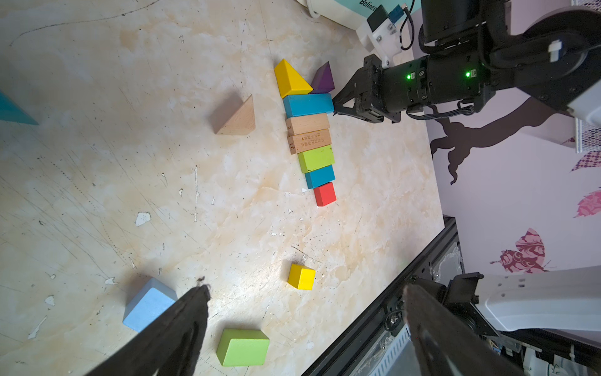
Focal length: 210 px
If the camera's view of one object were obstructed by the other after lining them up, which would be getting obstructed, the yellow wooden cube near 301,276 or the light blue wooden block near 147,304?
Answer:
the yellow wooden cube
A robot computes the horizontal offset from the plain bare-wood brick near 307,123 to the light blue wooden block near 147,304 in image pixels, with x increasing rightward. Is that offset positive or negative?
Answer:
negative
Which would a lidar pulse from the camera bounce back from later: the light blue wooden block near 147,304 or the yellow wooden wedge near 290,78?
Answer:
the yellow wooden wedge
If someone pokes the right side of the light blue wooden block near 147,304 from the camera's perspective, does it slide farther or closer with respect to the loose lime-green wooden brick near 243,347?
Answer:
farther
